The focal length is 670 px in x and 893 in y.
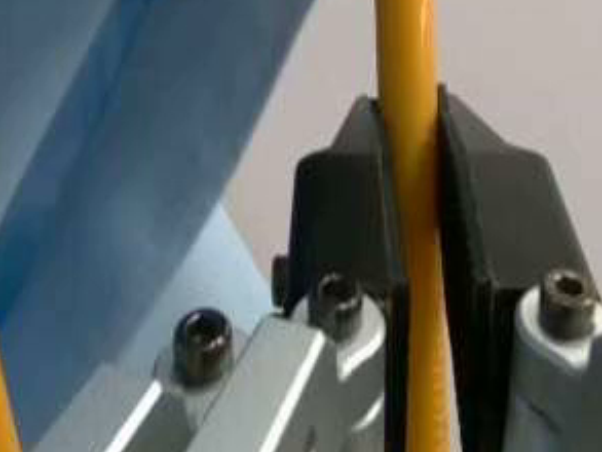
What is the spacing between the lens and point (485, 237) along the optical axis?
10.0cm

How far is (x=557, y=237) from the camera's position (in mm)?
100

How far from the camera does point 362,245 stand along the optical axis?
0.334ft

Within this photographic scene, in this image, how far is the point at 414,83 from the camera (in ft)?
0.409

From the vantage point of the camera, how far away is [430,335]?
0.126m

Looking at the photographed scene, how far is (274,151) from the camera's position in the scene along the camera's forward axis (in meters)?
0.557

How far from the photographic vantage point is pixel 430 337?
126 mm

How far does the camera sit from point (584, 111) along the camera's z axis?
0.542m

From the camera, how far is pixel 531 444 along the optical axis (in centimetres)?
9.2
